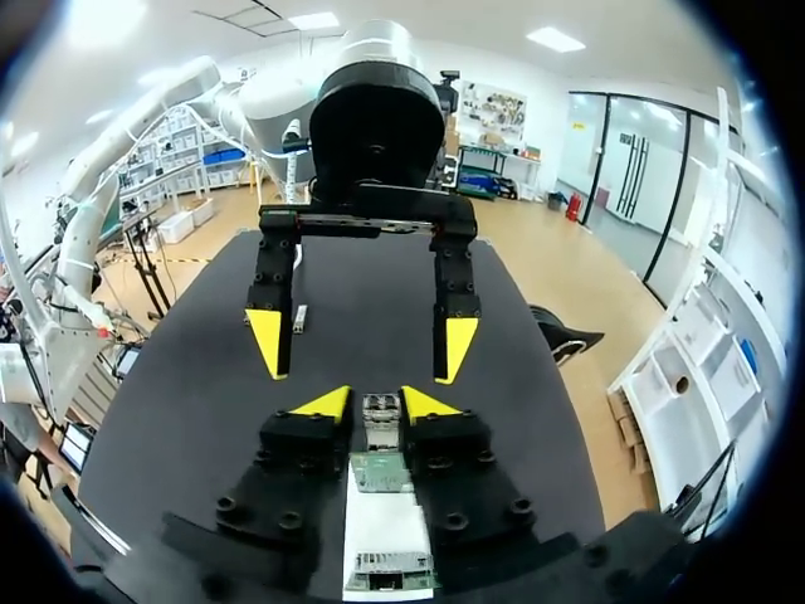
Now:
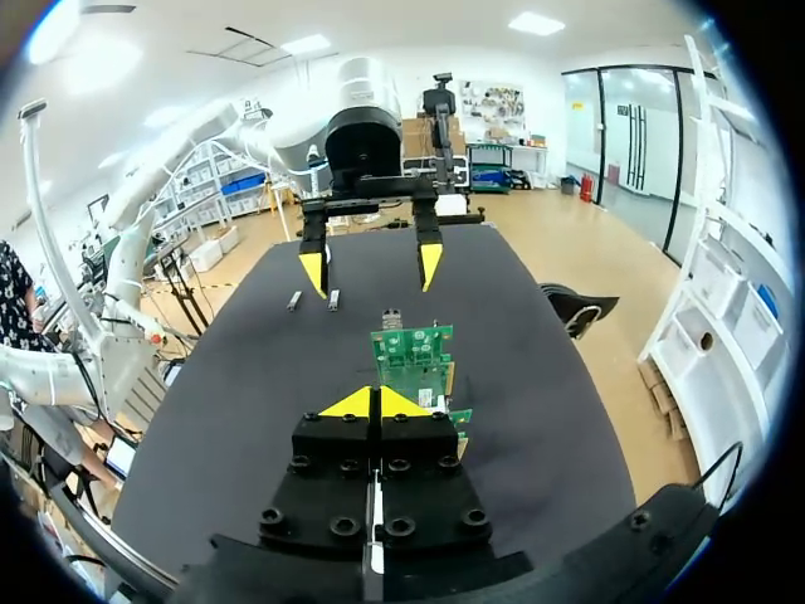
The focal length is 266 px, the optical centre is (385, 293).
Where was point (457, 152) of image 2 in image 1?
[449, 152]
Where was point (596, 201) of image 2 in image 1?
[582, 222]
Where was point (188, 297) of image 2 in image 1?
[150, 273]
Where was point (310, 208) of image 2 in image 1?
[274, 221]
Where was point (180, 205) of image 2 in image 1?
[158, 171]
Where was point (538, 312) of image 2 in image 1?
[540, 360]
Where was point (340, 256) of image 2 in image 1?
[314, 256]
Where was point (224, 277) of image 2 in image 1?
[192, 252]
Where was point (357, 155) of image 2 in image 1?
[367, 146]
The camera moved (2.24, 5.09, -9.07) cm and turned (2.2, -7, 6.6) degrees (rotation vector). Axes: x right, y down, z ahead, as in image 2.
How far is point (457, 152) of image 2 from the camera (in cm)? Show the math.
Same point in image 1: (449, 152)
Lens distortion: too large to triangulate
Depth ≈ 274.1 cm
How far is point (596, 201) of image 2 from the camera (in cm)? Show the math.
Same point in image 1: (582, 222)
Lens distortion: too large to triangulate
Depth ≈ 290.6 cm
